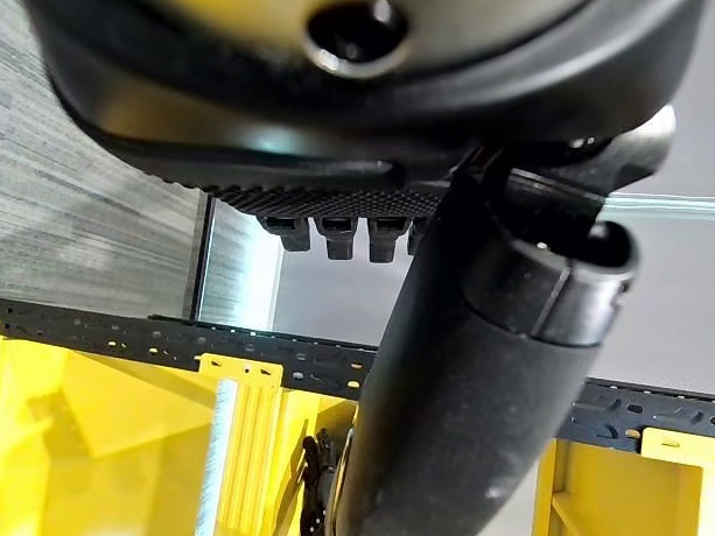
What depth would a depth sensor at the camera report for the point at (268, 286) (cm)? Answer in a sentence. The distance between the lens and the point at (268, 286) is 124.4 centimetres.
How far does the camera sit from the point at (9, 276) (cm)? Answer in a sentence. Looking through the camera, the point at (9, 276) is about 64.6 centimetres away.
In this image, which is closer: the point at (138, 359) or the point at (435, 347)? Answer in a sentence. In the depth comparison of the point at (138, 359) and the point at (435, 347), the closer one is the point at (435, 347).
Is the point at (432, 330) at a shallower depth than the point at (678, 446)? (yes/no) Yes.
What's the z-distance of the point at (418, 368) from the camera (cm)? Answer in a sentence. The depth at the point at (418, 368) is 7.2 centimetres.
